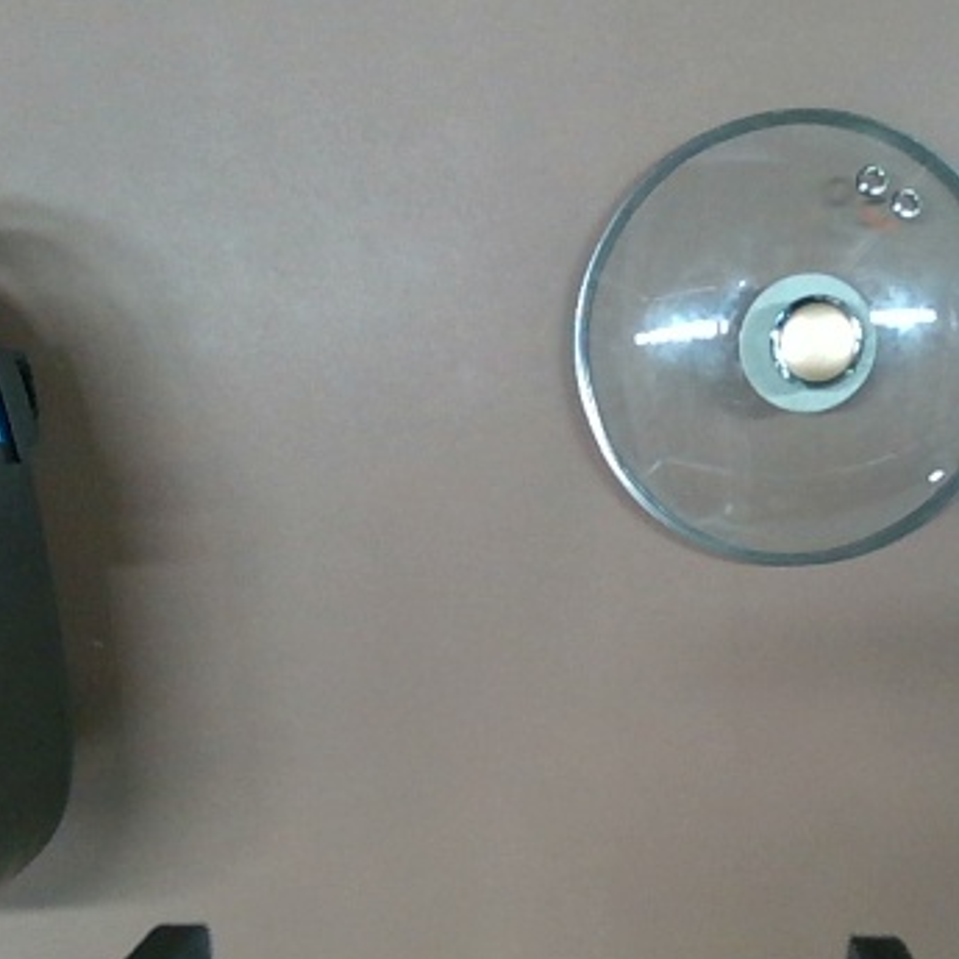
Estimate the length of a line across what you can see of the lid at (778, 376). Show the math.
True span ≈ 23.9 cm
Opposite edges: (697, 540), (900, 135)
Apparent span = √((900 − 697)² + (540 − 135)²) = 453 px
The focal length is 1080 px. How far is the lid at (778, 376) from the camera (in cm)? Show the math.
Depth = focal length × true span ÷ apparent span = 1080 × 23.9 ÷ 453 = 57.0 cm
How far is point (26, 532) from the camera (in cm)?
55.6
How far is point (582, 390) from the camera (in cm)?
59.0
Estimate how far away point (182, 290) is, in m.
0.584
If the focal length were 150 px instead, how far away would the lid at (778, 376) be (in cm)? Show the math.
Depth = focal length × true span ÷ apparent span = 150 × 23.9 ÷ 453 = 7.9 cm
